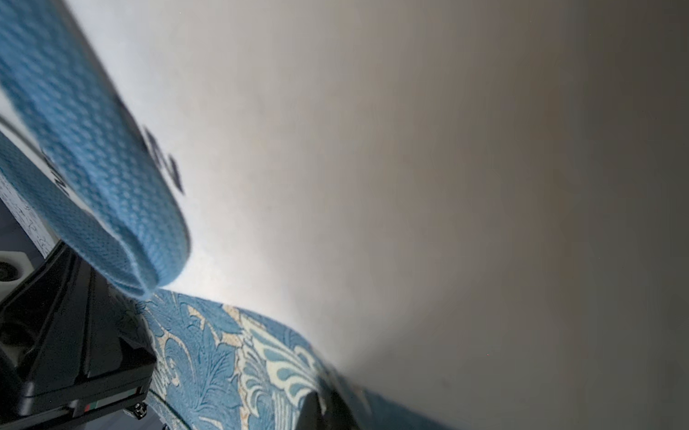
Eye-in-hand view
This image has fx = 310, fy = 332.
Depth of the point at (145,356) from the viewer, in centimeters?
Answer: 17.0 cm
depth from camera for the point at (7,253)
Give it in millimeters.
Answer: 184 mm
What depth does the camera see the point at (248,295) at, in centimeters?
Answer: 8.8 cm
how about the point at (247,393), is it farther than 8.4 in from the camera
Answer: no
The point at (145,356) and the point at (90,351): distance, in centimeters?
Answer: 3.1 cm
